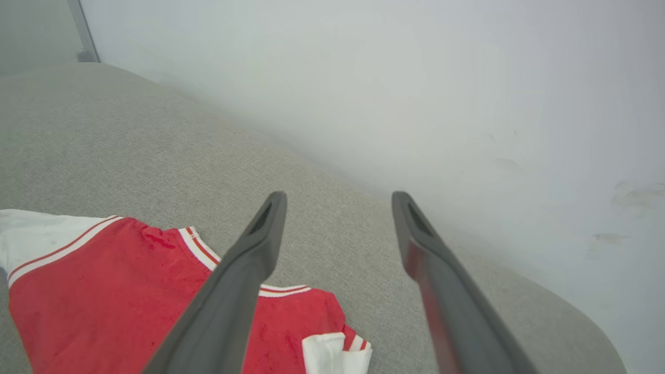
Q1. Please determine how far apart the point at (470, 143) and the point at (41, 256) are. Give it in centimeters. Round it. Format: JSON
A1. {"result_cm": 58}

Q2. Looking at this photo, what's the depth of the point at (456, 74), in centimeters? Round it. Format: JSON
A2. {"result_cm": 42}

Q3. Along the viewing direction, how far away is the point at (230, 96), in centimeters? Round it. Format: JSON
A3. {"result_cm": 69}

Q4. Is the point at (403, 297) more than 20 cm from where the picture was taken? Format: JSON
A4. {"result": true}

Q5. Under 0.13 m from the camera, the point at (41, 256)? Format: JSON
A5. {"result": false}

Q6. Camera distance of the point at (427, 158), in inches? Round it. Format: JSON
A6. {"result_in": 20}

